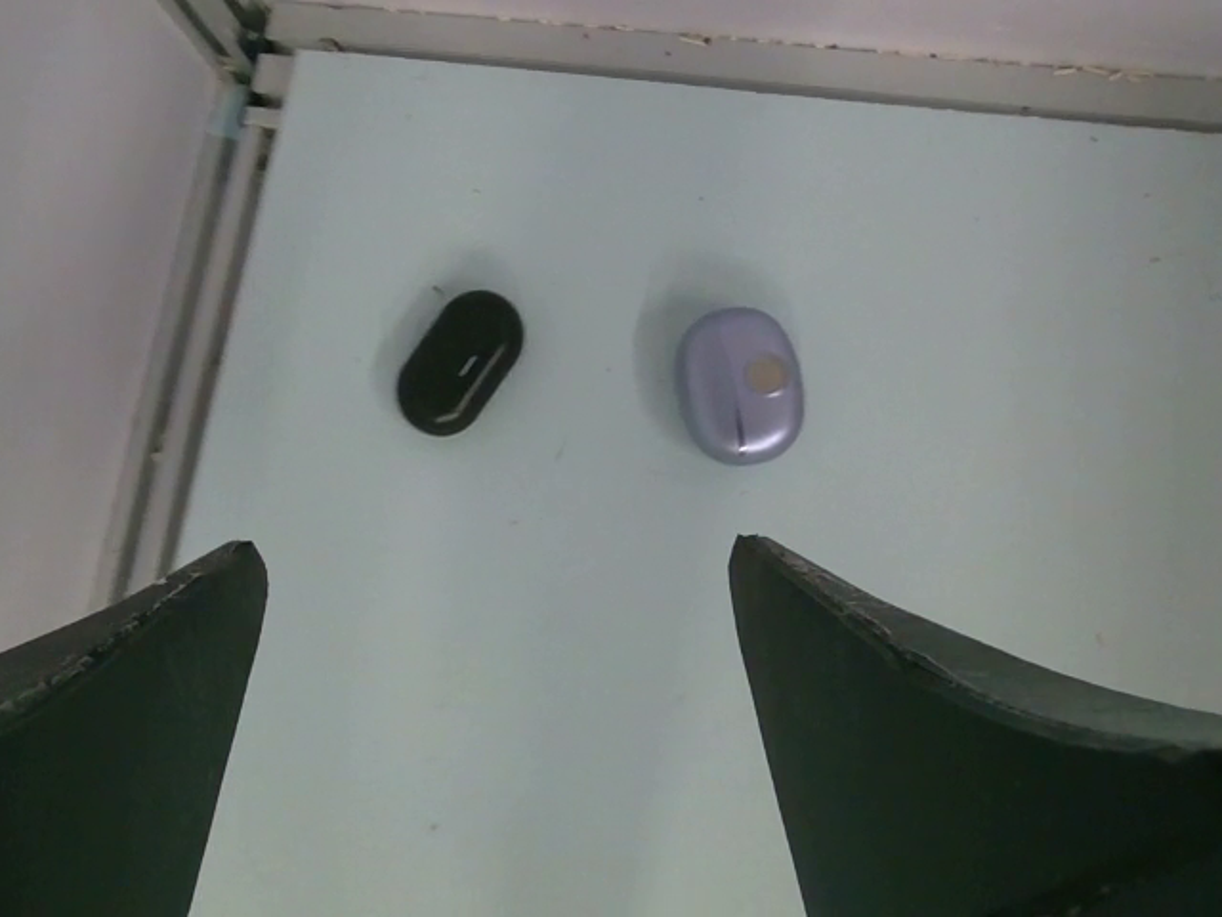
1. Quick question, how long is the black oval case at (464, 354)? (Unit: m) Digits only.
0.066
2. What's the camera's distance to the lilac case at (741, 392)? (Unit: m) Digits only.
0.319
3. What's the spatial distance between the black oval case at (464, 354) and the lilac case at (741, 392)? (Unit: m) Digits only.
0.112
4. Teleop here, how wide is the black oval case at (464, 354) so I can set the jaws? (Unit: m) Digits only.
0.037
